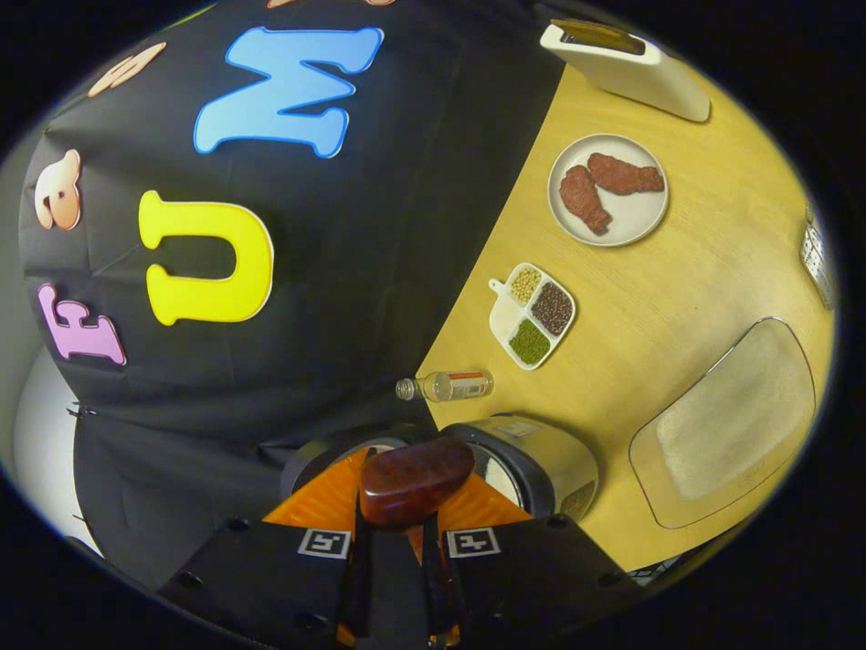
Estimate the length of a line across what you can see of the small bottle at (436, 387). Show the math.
True size: about 19.2 cm
Edge pixels: (394, 391), (493, 382)
Size in the image = sqrt((493 - 394)^2 + (391 - 382)^2) = 99 px
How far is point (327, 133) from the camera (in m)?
0.408
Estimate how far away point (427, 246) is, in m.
0.615
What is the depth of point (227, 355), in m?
0.685
